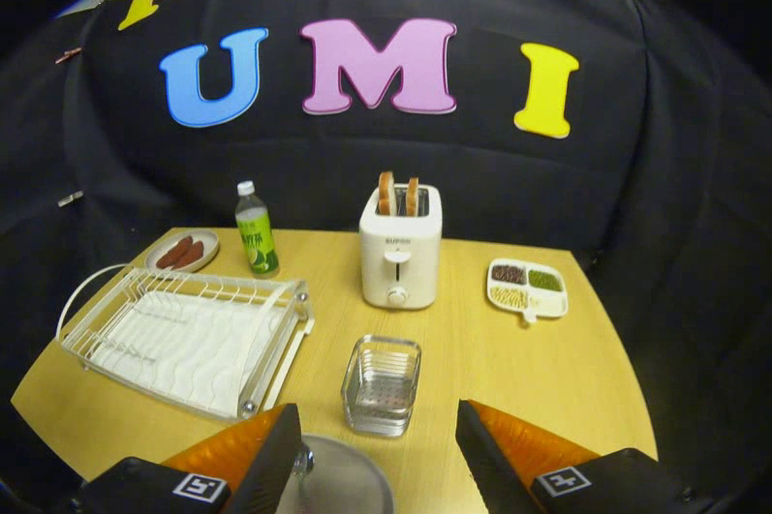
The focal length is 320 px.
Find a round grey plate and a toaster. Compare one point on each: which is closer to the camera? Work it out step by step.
Round grey plate: pixel (348, 489), depth: about 25.9 cm
Toaster: pixel (399, 240), depth: about 42.9 cm
Depths: 25.9 < 42.9
Closer: round grey plate
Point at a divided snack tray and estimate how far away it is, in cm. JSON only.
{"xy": [524, 286], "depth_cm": 53.1}
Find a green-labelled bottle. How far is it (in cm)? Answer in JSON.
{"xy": [253, 211], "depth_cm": 50.3}
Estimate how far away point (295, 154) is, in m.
0.67
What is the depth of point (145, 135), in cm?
60.6
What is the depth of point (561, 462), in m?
0.07
